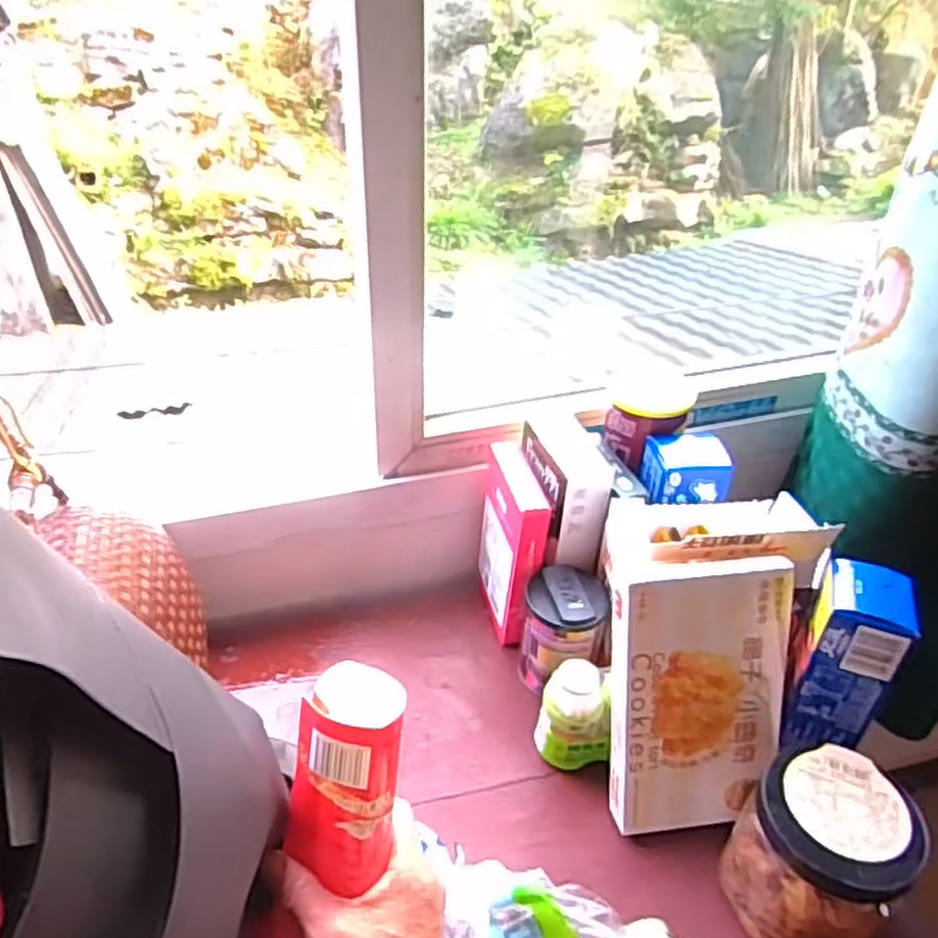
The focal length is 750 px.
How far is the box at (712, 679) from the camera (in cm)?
52.3
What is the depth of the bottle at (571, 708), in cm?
57.2
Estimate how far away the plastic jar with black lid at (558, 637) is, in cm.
62.0
